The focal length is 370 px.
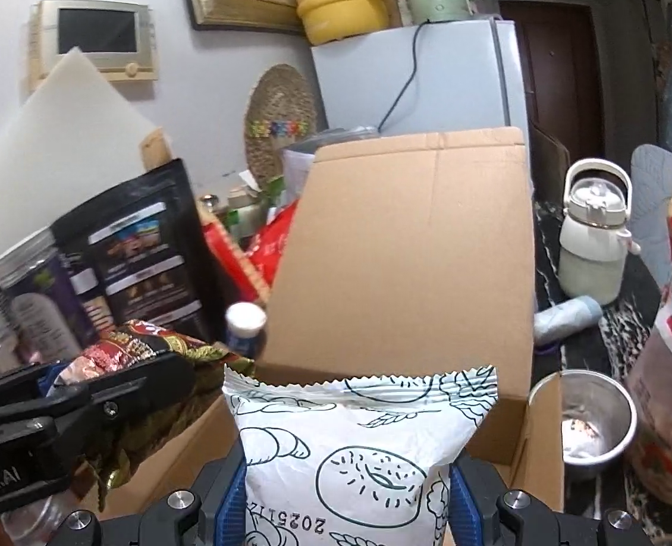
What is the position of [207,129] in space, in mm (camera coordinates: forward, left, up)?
(656, 252, 289)

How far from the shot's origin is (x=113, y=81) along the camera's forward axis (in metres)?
0.426

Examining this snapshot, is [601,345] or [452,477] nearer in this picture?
[452,477]

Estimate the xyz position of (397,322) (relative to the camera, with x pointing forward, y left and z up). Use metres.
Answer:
(0.278, -0.047, -0.038)

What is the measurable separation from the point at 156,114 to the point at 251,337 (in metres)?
0.473

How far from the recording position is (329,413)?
93 millimetres

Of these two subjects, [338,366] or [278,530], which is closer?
[278,530]

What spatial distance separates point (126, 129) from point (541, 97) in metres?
3.633

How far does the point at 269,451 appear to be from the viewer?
0.084 m

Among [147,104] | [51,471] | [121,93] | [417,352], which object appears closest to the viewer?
[51,471]

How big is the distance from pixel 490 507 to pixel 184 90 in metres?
0.734

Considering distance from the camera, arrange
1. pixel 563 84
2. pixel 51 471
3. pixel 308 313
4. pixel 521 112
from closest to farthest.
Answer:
pixel 51 471
pixel 308 313
pixel 521 112
pixel 563 84

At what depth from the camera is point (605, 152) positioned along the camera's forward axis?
2.706 metres

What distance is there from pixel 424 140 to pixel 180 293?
28.6 centimetres

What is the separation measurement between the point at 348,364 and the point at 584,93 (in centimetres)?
377.6

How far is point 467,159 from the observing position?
12.56 inches

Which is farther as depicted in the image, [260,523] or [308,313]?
[308,313]

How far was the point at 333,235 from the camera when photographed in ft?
1.116

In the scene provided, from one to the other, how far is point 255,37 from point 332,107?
284 millimetres

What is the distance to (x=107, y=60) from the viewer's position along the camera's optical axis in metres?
0.406

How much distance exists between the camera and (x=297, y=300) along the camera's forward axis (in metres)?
0.324

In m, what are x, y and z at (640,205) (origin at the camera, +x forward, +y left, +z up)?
(0.528, -0.588, 0.162)

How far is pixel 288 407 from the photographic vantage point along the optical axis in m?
0.098
